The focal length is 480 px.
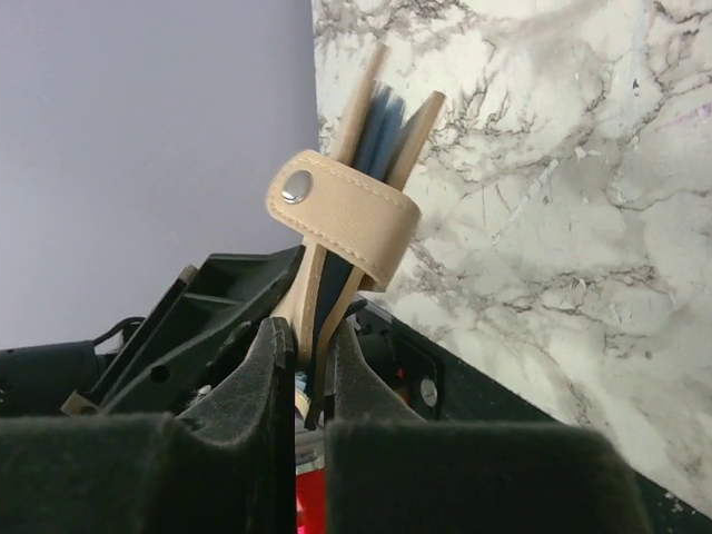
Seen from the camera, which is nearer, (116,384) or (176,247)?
(116,384)

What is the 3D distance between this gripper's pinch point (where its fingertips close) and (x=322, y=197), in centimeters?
4.6

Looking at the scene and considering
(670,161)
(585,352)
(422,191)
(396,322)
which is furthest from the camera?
(396,322)

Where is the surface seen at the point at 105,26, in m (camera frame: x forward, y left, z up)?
(0.619, 0.332, 0.318)

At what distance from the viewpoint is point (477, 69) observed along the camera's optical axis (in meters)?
0.362

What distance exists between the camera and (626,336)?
0.273 m

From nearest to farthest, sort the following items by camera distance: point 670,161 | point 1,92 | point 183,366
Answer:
point 183,366 < point 670,161 < point 1,92

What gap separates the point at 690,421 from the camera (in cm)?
24.6

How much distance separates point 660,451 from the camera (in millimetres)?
263

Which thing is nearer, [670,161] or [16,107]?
[670,161]

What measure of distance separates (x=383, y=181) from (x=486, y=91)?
264mm

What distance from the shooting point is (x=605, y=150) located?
0.270 m

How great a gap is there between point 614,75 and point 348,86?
1.226 ft

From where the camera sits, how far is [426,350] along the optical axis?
48.2 cm

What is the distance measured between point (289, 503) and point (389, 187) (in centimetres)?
7.4

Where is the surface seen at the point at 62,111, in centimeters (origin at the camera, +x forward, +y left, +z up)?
(61.9, 38.9, 20.6)

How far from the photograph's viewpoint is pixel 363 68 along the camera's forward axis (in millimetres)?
540

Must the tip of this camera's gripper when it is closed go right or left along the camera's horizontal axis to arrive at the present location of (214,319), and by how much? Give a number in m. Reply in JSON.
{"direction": "left", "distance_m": 0.052}

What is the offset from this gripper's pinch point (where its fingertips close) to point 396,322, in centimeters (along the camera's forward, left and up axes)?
(39.8, -5.7, -4.2)

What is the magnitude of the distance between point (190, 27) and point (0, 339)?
1.673ft

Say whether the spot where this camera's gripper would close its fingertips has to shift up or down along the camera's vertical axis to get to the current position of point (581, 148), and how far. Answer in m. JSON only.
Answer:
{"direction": "up", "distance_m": 0.089}

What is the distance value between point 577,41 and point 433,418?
34.6 centimetres

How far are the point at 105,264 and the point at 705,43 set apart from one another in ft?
2.282

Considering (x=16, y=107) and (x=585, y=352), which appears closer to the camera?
(x=585, y=352)

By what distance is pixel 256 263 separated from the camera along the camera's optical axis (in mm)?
212

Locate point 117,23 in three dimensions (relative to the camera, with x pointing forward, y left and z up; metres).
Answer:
(0.623, 0.317, 0.323)

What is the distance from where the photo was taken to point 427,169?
1.453 ft
